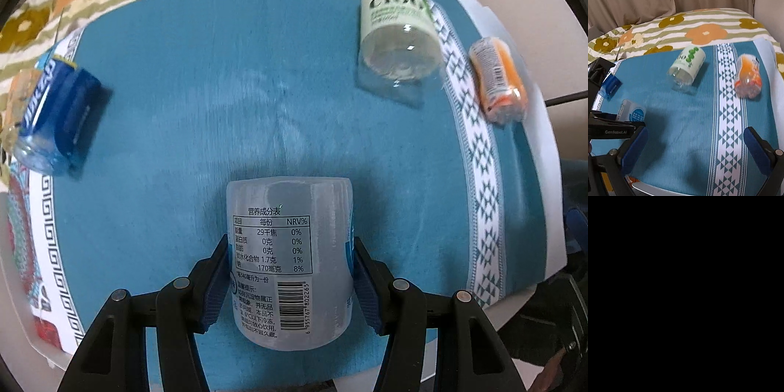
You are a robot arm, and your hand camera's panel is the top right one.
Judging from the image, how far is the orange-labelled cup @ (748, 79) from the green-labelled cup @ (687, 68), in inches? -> 4.9
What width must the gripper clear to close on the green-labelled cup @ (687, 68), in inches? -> 2.3
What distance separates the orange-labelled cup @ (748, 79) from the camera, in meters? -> 0.197
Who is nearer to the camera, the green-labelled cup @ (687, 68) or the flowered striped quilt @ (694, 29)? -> green-labelled cup
